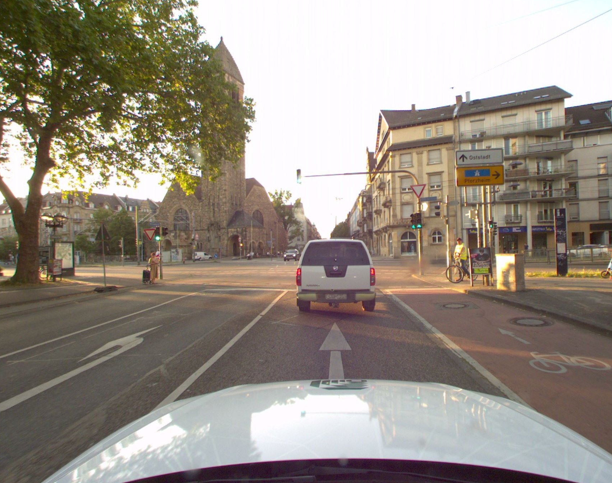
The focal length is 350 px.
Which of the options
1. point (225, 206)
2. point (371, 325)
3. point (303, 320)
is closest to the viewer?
point (371, 325)

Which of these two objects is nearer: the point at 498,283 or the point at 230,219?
the point at 498,283

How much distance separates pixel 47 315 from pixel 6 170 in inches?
810

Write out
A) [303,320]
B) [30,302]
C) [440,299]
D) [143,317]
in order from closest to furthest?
[303,320] < [143,317] < [440,299] < [30,302]

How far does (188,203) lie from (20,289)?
67578mm

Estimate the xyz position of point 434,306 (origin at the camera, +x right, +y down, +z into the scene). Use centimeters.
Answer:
(320, 160, 833)

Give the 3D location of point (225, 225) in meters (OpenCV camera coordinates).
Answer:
(-17.16, -3.47, 77.46)

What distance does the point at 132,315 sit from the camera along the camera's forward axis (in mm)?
9058

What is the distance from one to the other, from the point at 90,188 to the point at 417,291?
2651 cm

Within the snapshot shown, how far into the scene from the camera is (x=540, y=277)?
12803 mm

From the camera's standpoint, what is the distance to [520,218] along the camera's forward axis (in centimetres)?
4138

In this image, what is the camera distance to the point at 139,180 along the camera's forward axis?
80.7 ft

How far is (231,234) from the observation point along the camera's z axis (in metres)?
76.5

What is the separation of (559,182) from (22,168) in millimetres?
53853

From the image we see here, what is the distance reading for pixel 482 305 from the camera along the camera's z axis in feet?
26.2

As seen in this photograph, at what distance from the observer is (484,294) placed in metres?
8.94

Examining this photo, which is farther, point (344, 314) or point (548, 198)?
point (548, 198)

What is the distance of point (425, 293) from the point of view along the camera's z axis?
10.5 meters

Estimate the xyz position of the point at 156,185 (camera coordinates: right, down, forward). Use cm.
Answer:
(-1032, -388, 2530)

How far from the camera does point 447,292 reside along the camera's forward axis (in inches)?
411

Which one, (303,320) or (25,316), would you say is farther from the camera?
(25,316)

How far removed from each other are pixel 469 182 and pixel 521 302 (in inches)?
189

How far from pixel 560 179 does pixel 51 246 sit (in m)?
52.7
